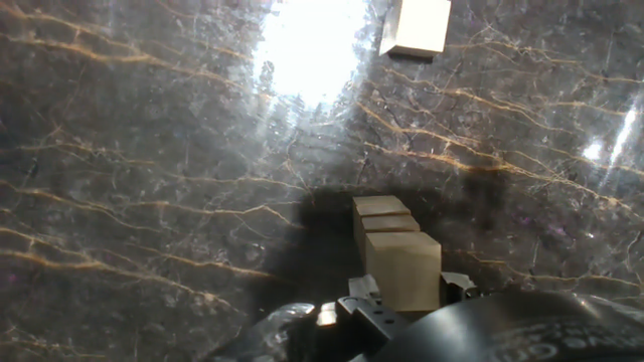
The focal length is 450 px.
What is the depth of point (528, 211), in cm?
32.6
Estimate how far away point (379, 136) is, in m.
0.315
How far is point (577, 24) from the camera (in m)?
0.308
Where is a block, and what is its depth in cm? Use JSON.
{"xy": [400, 252], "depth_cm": 19.4}
